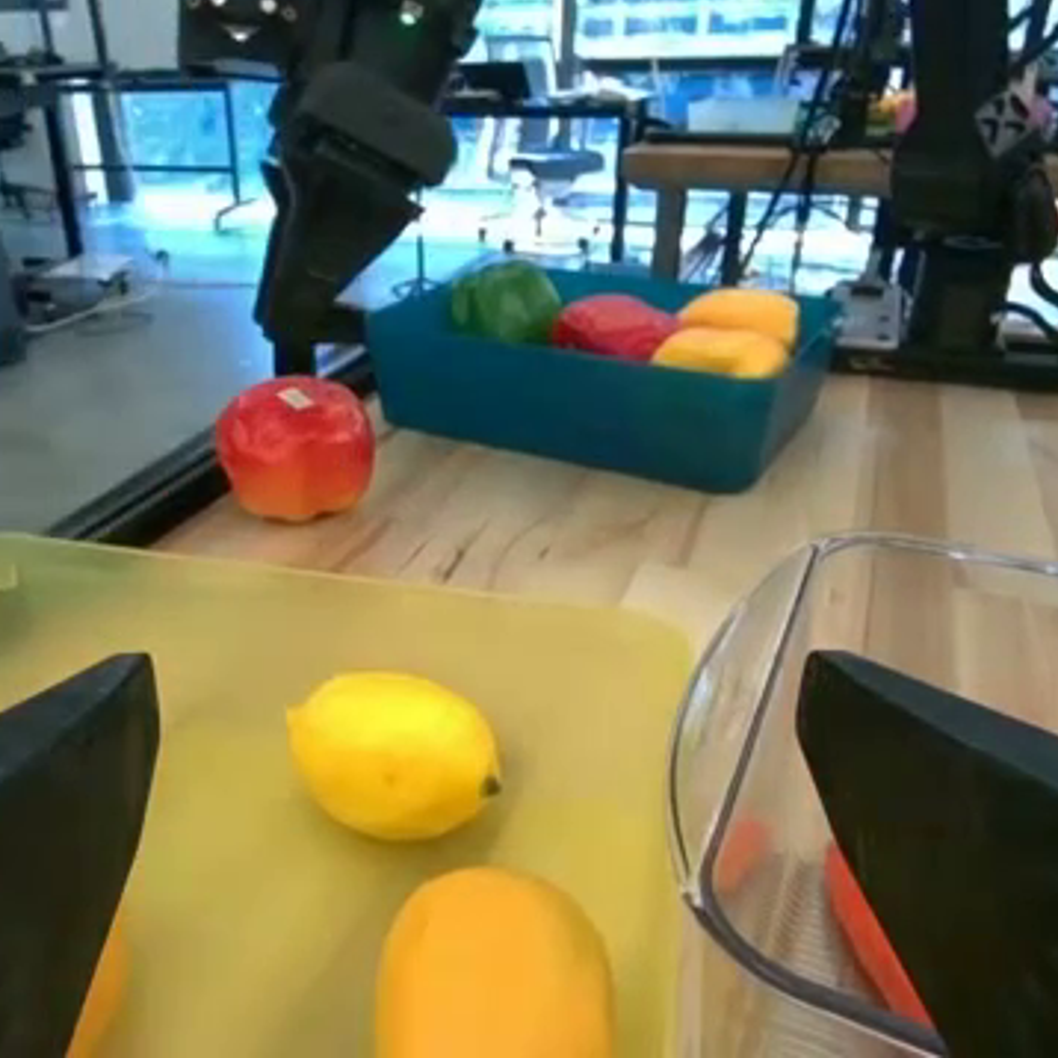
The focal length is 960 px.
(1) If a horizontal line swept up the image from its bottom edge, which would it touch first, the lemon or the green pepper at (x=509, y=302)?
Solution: the lemon
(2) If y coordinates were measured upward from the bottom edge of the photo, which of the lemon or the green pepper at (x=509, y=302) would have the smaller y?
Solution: the lemon
